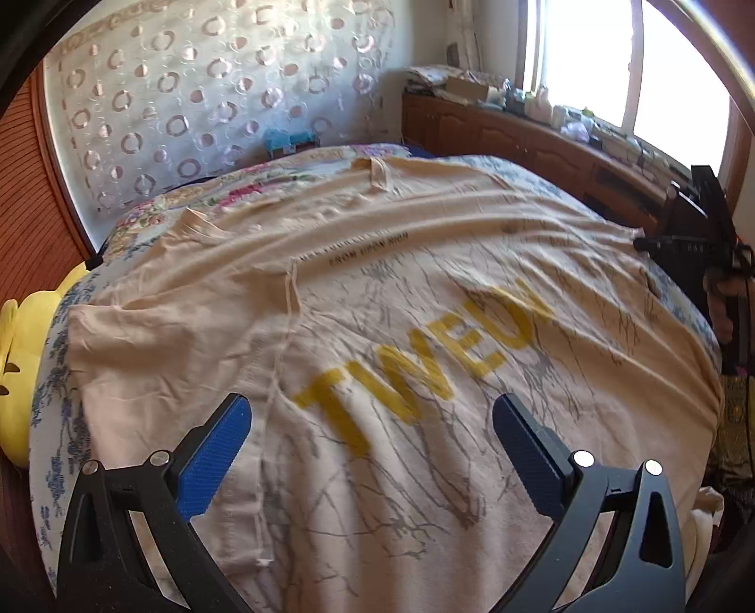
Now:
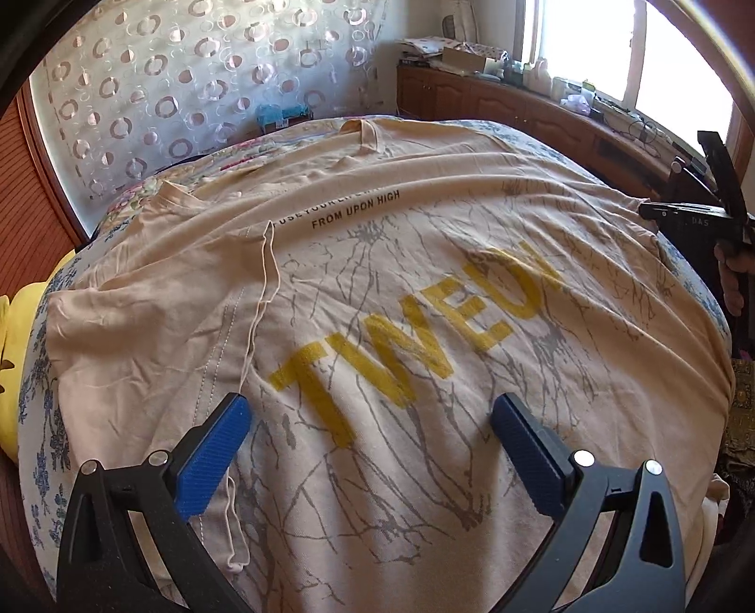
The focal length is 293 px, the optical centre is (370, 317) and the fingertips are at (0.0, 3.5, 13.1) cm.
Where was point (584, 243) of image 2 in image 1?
[575, 279]
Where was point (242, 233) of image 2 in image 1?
[266, 267]
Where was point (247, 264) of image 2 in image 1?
[272, 296]
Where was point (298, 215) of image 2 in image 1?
[317, 253]
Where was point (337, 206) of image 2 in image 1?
[352, 246]
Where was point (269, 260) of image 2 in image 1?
[292, 294]
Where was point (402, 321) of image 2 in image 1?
[409, 351]
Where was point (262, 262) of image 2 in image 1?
[286, 295]
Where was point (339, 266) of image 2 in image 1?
[354, 301]
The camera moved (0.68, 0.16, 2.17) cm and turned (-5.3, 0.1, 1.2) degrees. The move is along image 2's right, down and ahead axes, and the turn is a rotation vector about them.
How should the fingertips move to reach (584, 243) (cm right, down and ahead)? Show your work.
Same point in image 1: (575, 279)
Lens distortion: too large to triangulate
Estimated depth ~ 17.3 cm
Right of the camera ~ 16.3 cm
Down from the camera ~ -5.6 cm
Offset = (right, down, depth) - fingertips = (16.3, -5.6, 17.3) - (0.0, 3.5, 13.1) = (16.3, -9.1, 4.2) cm
Between the fingers? no
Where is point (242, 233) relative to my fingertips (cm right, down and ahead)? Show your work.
Same point in image 1: (266, 267)
Lens distortion: too large to triangulate
Estimated depth ~ 15.8 cm
Right of the camera ~ -7.6 cm
Down from the camera ~ -5.0 cm
Offset = (right, down, depth) - fingertips = (-7.6, -5.0, 15.8) - (0.0, 3.5, 13.1) = (-7.6, -8.5, 2.7) cm
Between the fingers? no
